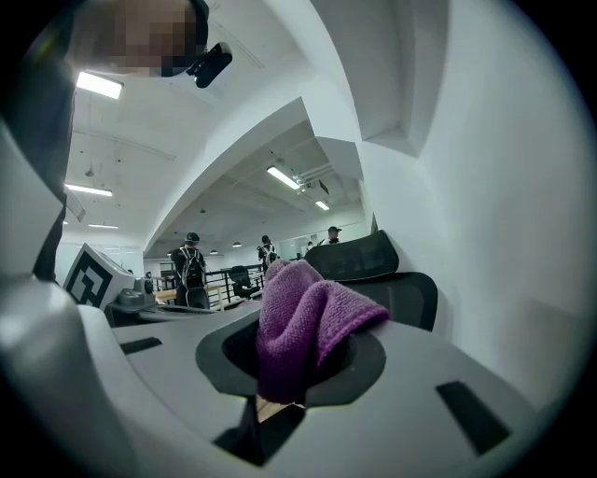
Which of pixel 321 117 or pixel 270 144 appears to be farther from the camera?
pixel 270 144

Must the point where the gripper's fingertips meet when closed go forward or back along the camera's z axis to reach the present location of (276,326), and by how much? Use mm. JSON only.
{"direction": "back", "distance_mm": 32}

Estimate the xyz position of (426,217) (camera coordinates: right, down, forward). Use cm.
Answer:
(42.5, -5.4, 35.7)

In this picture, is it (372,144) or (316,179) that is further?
(316,179)

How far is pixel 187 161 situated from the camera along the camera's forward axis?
1683 mm

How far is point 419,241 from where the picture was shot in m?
0.369

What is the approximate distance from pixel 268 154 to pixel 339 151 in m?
2.568

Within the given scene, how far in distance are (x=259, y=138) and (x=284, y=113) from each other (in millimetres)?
322

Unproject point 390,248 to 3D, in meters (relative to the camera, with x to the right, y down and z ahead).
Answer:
(0.286, 0.043, 0.378)

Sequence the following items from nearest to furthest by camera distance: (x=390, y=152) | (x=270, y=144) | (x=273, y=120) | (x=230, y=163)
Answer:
(x=390, y=152) < (x=273, y=120) < (x=230, y=163) < (x=270, y=144)

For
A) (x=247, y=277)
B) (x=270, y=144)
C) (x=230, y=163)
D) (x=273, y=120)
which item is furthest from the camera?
(x=247, y=277)

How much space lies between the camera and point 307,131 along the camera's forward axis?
219.8cm

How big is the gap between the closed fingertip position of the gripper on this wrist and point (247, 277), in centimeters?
368.3

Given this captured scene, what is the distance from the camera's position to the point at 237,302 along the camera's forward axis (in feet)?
10.954

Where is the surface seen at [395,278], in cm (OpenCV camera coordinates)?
(32.2, 14.3, 39.0)

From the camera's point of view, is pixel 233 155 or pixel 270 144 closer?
pixel 233 155

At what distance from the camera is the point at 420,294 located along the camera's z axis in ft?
1.007

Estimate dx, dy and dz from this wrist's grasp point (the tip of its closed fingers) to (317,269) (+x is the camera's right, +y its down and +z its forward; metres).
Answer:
(0.095, 0.090, 0.456)

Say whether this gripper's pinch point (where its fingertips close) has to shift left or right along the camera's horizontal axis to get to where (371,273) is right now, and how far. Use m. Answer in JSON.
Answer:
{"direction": "right", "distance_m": 0.255}

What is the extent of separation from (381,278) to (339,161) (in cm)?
66.5

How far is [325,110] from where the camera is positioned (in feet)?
1.844

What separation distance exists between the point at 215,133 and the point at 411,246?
2021 mm

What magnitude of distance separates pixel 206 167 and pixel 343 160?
139.1 centimetres

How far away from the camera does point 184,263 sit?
1.667 meters

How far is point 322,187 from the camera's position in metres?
3.695

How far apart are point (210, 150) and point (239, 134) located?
1.750ft

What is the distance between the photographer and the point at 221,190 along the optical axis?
3.566 meters
